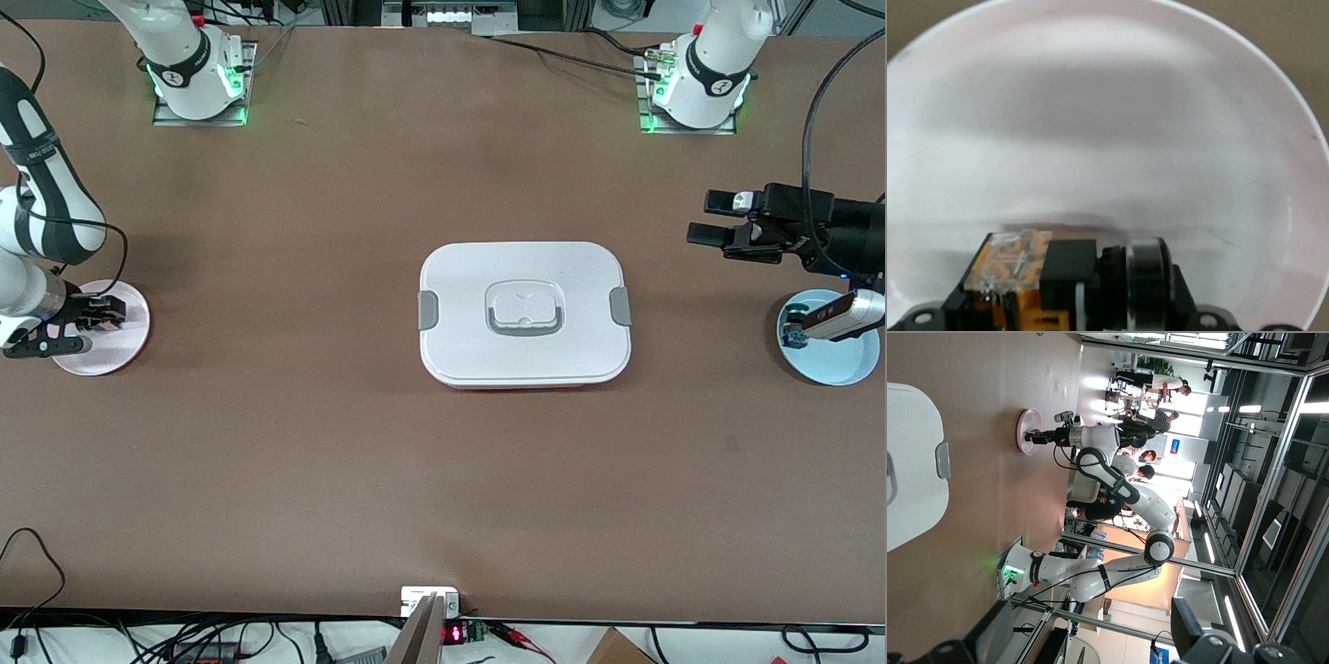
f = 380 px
Input: What's the depth of the orange switch at (1053, 297) in this frame (cm)? Tell me briefly.
Output: 11.6cm from the camera.
Input: Depth to the pink plate at (1082, 121), please. In cm, please. Tell me briefly.
Output: 13.6cm, roughly.
Input: depth of point (908, 224)
In cm, please. Answer in a sentence.
Output: I'd say 14.6cm.
Input: What's the camera's distance to point (1172, 312) (cm)? Answer in a sentence.
Output: I'd estimate 12.3cm.
Input: From this vantage point, how far off is point (1070, 181) (cm)? Answer in a sentence.
Output: It's roughly 14.4cm from the lens.
Input: Tell me the distance from the viewpoint to point (927, 281). In cm, please. Tell me briefly.
Output: 15.5cm from the camera.
Input: How far from the camera would you say point (987, 35) is (cm)? Tell me briefly.
Output: About 11.9cm.
Input: Give me the depth of point (941, 149). In cm, please. Tell me briefly.
Output: Approximately 13.7cm.
